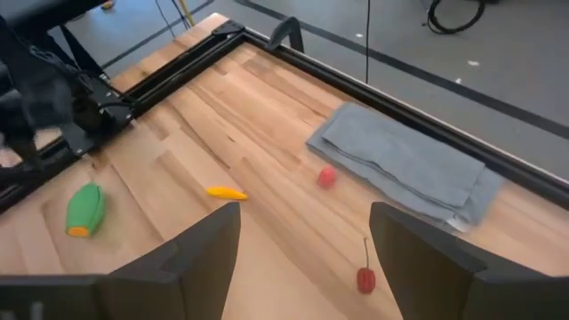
Along the hand's own axes, what displacement gets it to the cherry at (364, 280)?
A) left: 87 mm, down: 194 mm and forward: 172 mm B) right: 87 mm, up: 194 mm and forward: 172 mm C) right: 87 mm, down: 194 mm and forward: 172 mm D) left: 87 mm, up: 194 mm and forward: 172 mm
C)
